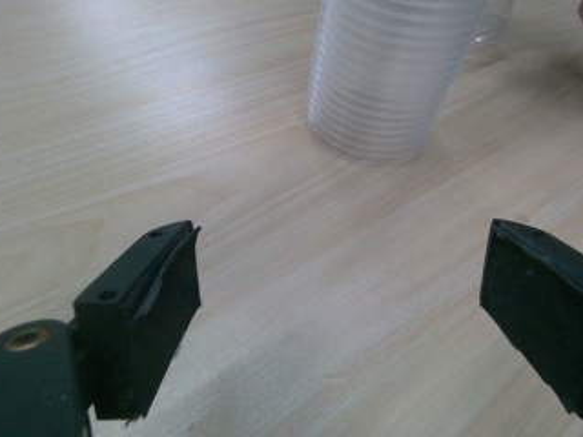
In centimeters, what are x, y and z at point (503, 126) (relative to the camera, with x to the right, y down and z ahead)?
(13.2, -5.7, 24.2)

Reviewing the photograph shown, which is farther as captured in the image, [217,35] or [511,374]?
[217,35]

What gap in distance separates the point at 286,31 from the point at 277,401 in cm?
25.0

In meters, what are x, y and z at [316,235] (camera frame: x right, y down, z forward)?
(0.011, 0.008, 0.178)

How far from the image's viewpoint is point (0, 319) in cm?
14.4

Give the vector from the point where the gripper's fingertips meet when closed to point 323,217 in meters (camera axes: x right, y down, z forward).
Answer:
(0.003, -0.008, 0.072)

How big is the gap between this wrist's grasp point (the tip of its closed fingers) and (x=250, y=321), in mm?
57

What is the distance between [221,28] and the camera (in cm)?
28.2

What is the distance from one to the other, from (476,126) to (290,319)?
171mm

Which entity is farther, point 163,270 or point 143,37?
point 143,37

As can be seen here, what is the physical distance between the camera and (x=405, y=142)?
0.661ft

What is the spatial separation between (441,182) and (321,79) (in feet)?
0.270

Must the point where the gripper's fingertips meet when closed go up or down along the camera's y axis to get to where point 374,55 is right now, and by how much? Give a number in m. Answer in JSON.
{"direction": "up", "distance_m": 0.076}

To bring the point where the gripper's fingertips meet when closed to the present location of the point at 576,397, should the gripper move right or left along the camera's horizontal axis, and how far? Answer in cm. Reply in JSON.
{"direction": "right", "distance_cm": 3.9}

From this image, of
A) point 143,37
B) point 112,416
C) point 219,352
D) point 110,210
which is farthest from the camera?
point 143,37

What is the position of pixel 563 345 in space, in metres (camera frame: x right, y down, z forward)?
(0.051, 0.024, 0.072)

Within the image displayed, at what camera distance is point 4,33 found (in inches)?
9.97

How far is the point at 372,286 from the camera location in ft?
0.541

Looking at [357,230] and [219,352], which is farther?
[357,230]

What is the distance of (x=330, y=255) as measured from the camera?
173 millimetres

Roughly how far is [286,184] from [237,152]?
3.3 centimetres

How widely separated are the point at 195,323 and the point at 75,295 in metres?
0.048

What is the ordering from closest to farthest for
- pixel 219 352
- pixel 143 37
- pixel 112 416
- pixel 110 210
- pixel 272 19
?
pixel 112 416 < pixel 219 352 < pixel 110 210 < pixel 143 37 < pixel 272 19

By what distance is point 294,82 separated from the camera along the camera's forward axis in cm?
24.9

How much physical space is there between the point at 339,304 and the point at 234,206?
0.066m

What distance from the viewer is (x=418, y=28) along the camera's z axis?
0.152m

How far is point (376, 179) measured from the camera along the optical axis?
0.203 metres
